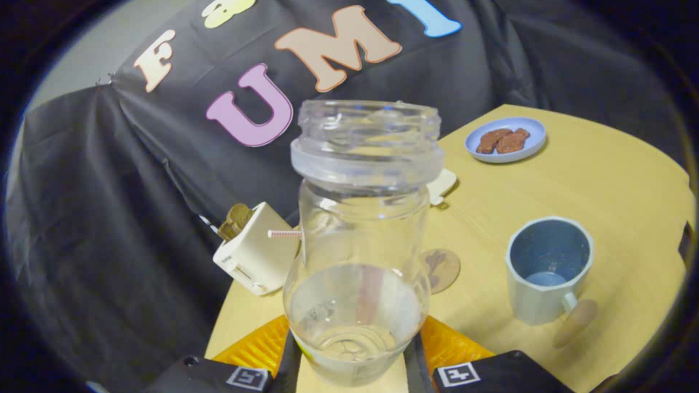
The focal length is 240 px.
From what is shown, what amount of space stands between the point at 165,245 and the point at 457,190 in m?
0.960

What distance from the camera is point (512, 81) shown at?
2.080ft

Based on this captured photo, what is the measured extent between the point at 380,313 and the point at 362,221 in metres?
0.044

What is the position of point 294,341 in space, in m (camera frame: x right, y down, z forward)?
(-0.028, 0.082, 0.095)

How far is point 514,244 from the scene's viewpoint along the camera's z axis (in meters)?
0.162

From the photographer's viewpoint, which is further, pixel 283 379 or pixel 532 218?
pixel 532 218

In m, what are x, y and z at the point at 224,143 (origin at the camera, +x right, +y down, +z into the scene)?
(-0.461, -0.235, 0.777)

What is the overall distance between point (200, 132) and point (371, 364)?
966mm

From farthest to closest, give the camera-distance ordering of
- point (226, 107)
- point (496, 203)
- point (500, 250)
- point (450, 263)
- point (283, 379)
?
point (226, 107)
point (496, 203)
point (450, 263)
point (500, 250)
point (283, 379)

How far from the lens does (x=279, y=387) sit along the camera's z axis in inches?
2.19

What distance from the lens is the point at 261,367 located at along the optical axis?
6.7cm

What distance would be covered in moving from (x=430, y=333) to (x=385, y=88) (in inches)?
31.12

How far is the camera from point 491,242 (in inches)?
11.30

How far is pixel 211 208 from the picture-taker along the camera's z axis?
869mm

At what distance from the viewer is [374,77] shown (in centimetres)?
69.4

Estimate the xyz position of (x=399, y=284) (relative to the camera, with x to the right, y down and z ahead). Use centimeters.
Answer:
(1.9, 3.7, 8.0)

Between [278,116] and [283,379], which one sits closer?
[283,379]

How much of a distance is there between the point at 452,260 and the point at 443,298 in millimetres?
69

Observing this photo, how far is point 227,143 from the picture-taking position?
0.777 m

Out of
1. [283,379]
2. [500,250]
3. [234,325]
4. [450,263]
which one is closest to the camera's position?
[283,379]

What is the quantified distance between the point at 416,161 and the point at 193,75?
1021 millimetres

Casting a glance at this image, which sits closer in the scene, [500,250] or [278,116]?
[500,250]

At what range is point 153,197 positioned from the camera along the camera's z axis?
2.291 feet
